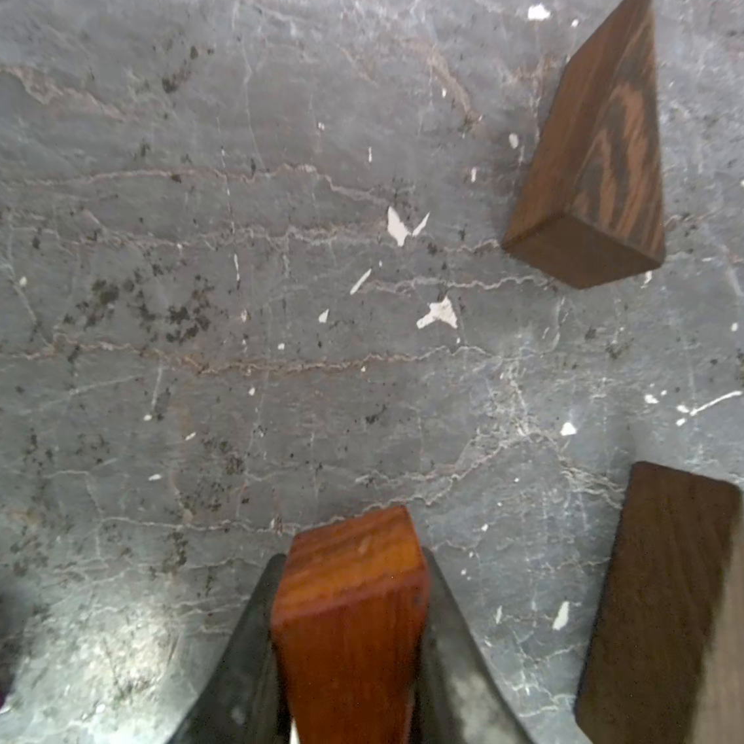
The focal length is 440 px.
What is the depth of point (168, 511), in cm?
10.2
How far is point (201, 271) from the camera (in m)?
0.11
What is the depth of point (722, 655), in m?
0.09
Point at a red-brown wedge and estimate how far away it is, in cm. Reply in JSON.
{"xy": [349, 637], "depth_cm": 6.6}
